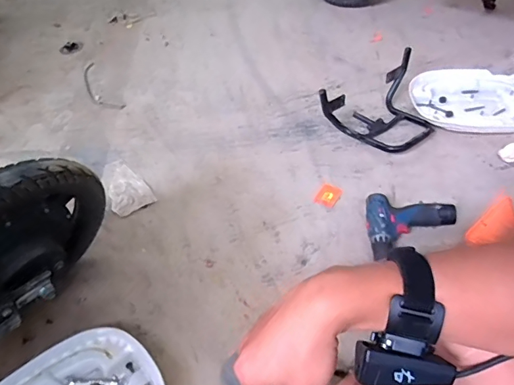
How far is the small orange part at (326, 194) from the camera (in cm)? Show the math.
Endpoints: (318, 190), (338, 200)
Physical span ≈ 5.4 cm
Span in the image = √((338 - 318)² + (200 - 190)²) = 22 px
Focal length ≈ 430 px
Depth = focal length · physical span / span in the image = 430 · 5.4 / 22 = 105.5 cm
